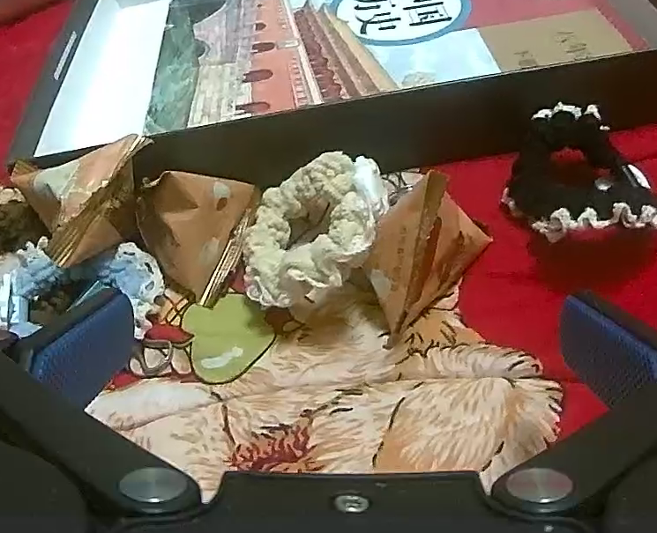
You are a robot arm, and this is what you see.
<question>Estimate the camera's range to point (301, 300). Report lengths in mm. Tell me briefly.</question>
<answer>Looking through the camera, point (301, 300) is about 212 mm away.</answer>
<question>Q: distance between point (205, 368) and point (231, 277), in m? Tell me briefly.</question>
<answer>Between point (205, 368) and point (231, 277), the distance is 0.04 m.</answer>
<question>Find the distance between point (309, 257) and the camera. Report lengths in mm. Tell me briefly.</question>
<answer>In this image, the depth of point (309, 257) is roughly 206 mm.</answer>
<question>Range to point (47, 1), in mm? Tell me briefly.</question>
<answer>Seen from the camera, point (47, 1) lies at a depth of 431 mm.</answer>
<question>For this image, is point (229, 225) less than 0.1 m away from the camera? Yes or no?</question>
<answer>no</answer>
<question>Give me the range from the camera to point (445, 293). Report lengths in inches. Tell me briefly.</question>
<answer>Point (445, 293) has a depth from the camera of 9 in.</answer>
